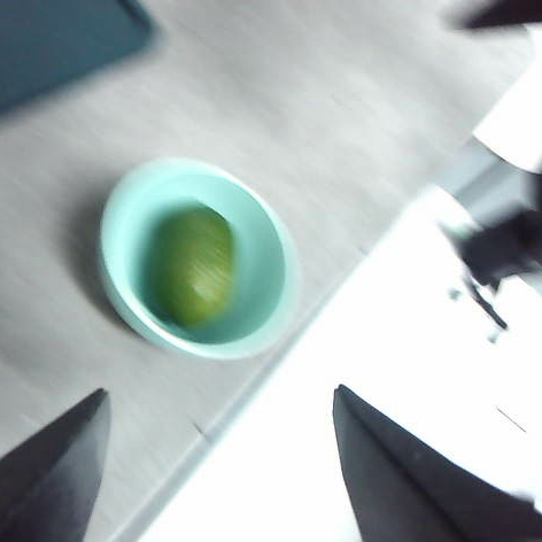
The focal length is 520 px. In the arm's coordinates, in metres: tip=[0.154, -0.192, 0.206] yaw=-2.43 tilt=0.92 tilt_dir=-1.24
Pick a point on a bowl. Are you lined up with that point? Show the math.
Bowl: at (275, 237)
Where the gripper would land if lowered straight down: (72, 483)
Gap right in the picture ≈ 0.101 m
Gap up in the picture ≈ 0.146 m
Picture right, in the arm's axes = (cos(yaw), sin(yaw)) = (cos(-2.43), sin(-2.43)) = (-0.757, -0.653)
Picture up, in the arm's axes = (-sin(yaw), cos(yaw)) = (0.653, -0.757)
Move = gap right × picture right + gap up × picture up = 0.101 × (-0.757, -0.653) + 0.146 × (0.653, -0.757) = (0.019, -0.176) m
Target = tip + move = (0.154, -0.192) + (0.019, -0.176) = (0.173, -0.368) m
Distance to move = √(0.019² + (-0.176)²) = 0.177 m
Lined up (within 0.02 m)? 0.177 ≥ 0.02, so no
